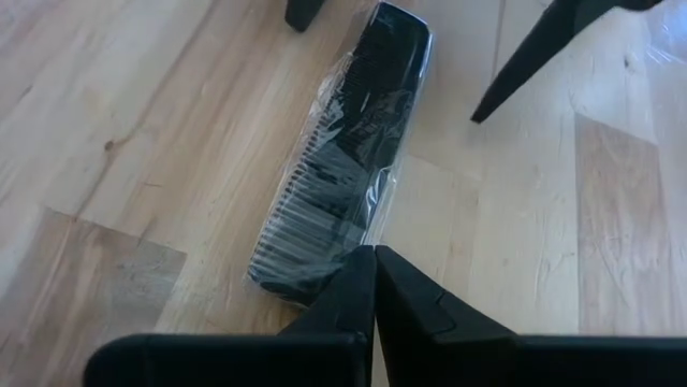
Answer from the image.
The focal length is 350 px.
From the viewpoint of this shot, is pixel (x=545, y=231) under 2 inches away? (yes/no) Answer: No
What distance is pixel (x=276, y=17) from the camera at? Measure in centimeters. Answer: 10.9 centimeters
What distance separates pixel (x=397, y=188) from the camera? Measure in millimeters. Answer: 99 millimeters
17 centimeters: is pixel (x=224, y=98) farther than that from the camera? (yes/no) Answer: No
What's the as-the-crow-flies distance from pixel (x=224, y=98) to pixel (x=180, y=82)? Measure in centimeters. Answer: 1.3 centimeters
